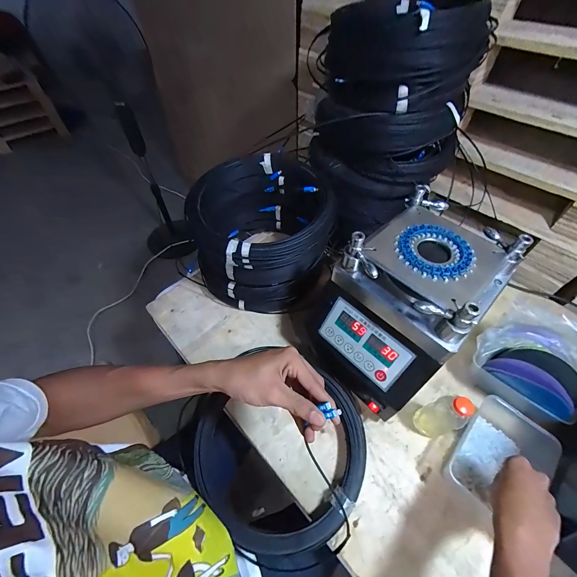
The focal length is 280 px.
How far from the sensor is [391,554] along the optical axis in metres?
0.421

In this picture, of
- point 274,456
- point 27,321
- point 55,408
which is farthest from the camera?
point 27,321

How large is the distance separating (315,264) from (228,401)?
13.14 inches

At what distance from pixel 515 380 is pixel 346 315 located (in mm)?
330

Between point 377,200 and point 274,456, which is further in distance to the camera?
point 377,200

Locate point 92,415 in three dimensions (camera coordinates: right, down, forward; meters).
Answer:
(-0.244, 0.158, 0.347)

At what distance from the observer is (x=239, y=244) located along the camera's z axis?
51.7 cm

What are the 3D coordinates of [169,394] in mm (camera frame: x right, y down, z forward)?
(-149, 133, 350)

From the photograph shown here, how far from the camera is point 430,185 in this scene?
806 mm

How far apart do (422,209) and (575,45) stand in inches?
18.12

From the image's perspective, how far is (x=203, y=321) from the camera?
2.174 feet

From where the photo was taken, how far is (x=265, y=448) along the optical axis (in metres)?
0.510

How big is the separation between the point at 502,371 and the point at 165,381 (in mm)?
570

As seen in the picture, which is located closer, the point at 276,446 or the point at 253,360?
the point at 253,360

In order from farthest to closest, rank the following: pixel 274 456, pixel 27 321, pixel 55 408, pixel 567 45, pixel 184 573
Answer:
1. pixel 27 321
2. pixel 567 45
3. pixel 274 456
4. pixel 55 408
5. pixel 184 573

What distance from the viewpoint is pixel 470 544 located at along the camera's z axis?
1.418 ft

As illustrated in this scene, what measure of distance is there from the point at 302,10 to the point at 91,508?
1.380 metres

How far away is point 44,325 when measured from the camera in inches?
60.67

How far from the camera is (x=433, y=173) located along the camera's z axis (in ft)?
2.150

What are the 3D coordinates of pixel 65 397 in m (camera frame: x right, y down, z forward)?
(-0.271, 0.133, 0.338)

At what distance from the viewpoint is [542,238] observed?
0.772 m

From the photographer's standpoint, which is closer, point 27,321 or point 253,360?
point 253,360

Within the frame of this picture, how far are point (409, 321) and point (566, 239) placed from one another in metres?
0.674
